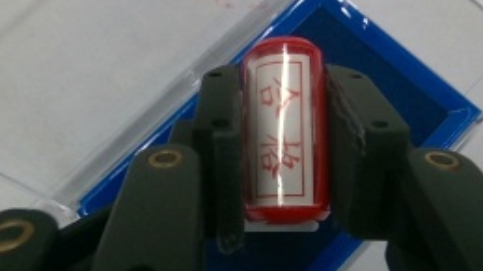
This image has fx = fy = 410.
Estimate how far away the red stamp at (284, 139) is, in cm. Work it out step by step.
Actual size ≈ 4.8 cm
Endpoints: (282, 38), (286, 223)
Size in the image = √((286 - 282)² + (223 - 38)²) = 185 px
Distance = focal length × actual size / size in the image = 410 × 4.8 / 185 = 10.6 cm
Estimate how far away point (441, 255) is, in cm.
6.3
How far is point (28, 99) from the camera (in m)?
0.176
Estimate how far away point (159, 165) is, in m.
0.079
